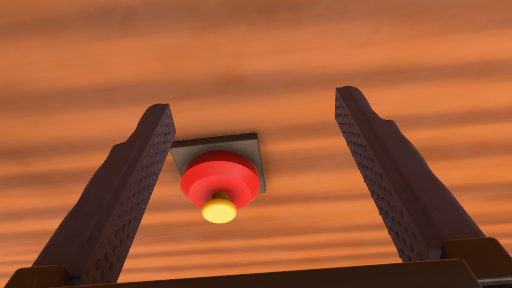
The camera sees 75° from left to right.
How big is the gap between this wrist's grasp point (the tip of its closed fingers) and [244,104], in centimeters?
9.1

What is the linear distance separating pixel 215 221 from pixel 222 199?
2.4cm

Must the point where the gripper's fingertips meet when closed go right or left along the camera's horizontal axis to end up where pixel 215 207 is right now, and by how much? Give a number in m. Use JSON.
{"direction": "left", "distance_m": 0.030}

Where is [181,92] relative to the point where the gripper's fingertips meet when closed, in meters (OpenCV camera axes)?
(-0.054, -0.021, 0.080)

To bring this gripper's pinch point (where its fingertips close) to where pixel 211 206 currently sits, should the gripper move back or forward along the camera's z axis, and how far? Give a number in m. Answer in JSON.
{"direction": "forward", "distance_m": 0.092}

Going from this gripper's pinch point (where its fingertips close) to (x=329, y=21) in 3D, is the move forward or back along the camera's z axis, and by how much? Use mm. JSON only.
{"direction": "forward", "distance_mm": 45}

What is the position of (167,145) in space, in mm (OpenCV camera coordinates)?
(-41, 1, 156)

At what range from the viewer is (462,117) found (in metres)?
0.274

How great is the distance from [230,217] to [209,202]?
0.074ft

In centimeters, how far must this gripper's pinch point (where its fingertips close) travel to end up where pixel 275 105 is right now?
9.4

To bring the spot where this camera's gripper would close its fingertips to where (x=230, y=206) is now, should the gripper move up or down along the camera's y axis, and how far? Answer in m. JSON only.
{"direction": "down", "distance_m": 0.066}

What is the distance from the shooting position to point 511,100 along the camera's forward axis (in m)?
0.263

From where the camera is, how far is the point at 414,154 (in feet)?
0.350

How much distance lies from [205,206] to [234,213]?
0.94 inches

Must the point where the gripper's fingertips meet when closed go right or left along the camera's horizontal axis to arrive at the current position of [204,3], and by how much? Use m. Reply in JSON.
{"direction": "left", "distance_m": 0.030}

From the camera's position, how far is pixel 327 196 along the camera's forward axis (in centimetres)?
34.6

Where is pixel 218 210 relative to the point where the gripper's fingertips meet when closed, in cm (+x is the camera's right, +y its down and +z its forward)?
(-2.8, 6.9, 9.5)

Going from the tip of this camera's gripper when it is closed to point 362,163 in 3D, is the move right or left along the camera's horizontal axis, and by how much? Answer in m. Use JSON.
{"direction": "right", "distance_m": 0.041}

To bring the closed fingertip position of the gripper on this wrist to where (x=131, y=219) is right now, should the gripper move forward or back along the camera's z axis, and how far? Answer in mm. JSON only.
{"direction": "back", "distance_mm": 57}

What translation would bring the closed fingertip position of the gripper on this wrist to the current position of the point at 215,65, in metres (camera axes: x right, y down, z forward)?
(-0.027, -0.038, 0.065)
